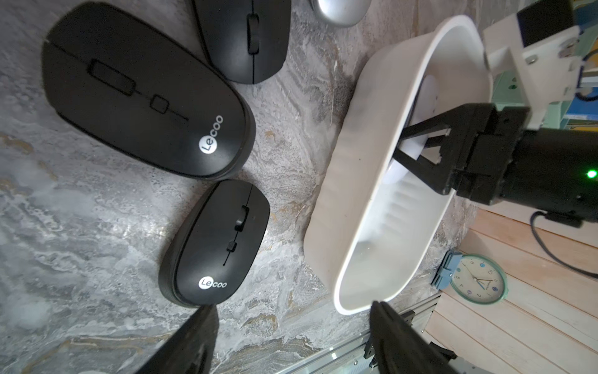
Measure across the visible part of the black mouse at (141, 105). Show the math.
True span ≈ 5.5 cm
Edge pixels: (116, 149), (177, 44)
Span in the image = √((177 - 116)² + (149 - 44)²) = 121 px
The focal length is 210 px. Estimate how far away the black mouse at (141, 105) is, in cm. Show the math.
Depth = focal length × true span / span in the image = 210 × 5.5 / 121 = 9.5 cm
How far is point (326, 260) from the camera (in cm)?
18.0
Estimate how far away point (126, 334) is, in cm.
15.3
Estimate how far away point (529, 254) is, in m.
0.570
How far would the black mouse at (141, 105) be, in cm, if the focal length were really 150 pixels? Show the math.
Depth = focal length × true span / span in the image = 150 × 5.5 / 121 = 6.8 cm
